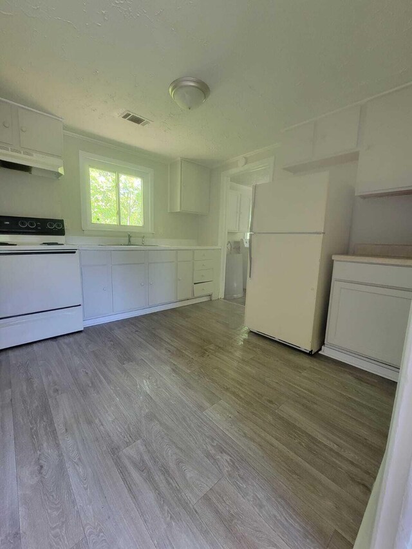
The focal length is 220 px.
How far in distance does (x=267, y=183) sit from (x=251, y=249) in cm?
70

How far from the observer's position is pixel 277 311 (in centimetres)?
235

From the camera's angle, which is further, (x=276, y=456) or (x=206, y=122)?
(x=206, y=122)

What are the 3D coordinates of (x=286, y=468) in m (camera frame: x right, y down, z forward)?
(0.39, 0.94, 1.08)

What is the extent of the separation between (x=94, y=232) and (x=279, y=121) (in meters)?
2.77

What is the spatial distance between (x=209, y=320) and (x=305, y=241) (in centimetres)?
162

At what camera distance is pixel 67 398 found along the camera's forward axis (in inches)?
59.2

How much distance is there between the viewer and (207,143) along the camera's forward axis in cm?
308

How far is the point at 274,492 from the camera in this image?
98 centimetres

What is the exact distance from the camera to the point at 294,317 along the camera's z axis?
222cm

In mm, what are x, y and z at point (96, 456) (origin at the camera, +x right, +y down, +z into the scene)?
(-547, 908, 1109)

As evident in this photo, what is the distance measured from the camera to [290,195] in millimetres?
2135

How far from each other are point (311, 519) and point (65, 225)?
11.5 ft

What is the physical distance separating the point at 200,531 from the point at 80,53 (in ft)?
9.38

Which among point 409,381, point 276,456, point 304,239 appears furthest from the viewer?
point 304,239

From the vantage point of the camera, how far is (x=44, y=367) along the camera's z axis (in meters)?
1.86

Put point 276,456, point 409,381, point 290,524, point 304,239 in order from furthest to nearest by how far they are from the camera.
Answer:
1. point 304,239
2. point 276,456
3. point 290,524
4. point 409,381

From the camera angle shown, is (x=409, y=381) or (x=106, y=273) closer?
(x=409, y=381)

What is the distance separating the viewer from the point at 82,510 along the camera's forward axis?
2.90 ft

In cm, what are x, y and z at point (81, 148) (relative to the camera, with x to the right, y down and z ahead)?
(-168, -171, 301)

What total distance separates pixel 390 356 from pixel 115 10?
304 centimetres

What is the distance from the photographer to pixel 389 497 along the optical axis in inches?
22.0

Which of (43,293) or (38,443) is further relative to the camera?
(43,293)
